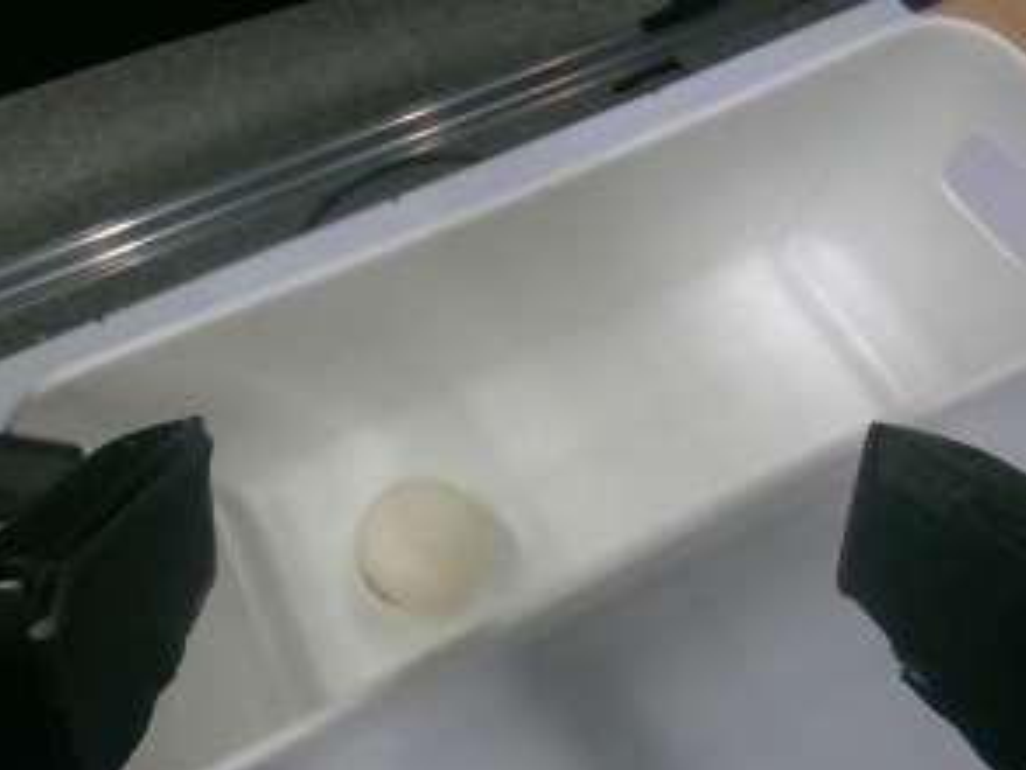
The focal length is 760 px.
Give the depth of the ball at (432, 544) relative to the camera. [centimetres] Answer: Roughly 25.2 cm.
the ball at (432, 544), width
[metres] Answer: Roughly 0.051 m.
